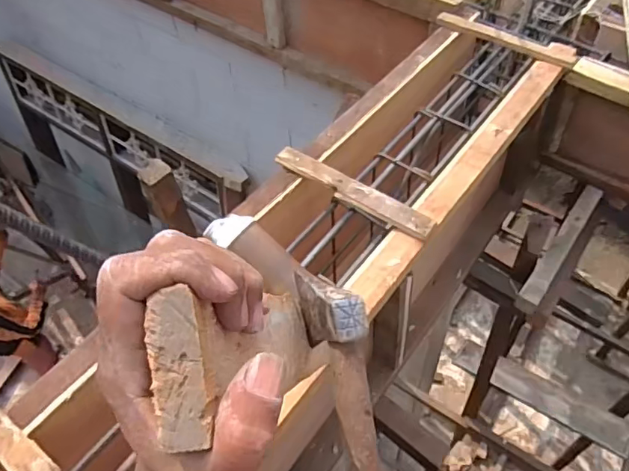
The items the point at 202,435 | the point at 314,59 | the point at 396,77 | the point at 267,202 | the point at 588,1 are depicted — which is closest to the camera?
the point at 202,435

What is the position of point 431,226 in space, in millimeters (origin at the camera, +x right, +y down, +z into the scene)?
(197, -14, 862)

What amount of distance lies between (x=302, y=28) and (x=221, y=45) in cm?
59.7

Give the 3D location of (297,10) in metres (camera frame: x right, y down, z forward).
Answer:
(-0.053, -0.718, 1.654)

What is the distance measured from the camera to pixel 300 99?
2.04 metres

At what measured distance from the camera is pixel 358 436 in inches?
13.17

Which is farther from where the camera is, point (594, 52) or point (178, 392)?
point (594, 52)

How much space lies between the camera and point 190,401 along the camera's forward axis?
18.8 centimetres

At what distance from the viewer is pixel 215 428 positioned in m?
0.19

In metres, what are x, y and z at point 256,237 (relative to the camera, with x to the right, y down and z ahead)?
(-0.091, 0.003, 0.840)

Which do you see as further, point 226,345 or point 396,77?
point 396,77

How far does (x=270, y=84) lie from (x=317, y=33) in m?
0.50

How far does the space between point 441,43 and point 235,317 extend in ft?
3.84

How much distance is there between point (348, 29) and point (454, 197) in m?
0.84

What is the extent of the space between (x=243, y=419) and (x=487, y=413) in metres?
2.15

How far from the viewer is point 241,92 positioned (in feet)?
7.48

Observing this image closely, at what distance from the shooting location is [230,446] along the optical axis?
18.5 cm

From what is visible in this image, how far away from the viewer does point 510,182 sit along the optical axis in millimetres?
1362

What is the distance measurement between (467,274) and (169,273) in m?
1.16

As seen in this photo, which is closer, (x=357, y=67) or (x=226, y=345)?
(x=226, y=345)

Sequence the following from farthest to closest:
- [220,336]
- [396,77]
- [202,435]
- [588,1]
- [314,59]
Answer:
1. [314,59]
2. [588,1]
3. [396,77]
4. [220,336]
5. [202,435]

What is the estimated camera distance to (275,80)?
6.755 feet

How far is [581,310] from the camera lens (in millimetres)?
2337
